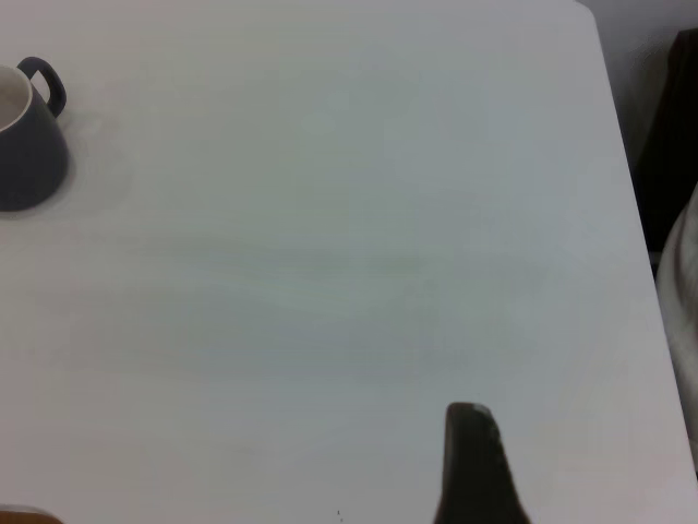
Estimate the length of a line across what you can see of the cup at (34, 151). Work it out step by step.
Real size ≈ 12.1 cm
Edge pixels: (34, 57), (34, 205)
Size in the image = 205 − 57 = 148 px
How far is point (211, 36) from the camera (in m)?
0.631
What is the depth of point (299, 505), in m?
0.432
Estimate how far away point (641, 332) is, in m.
0.497
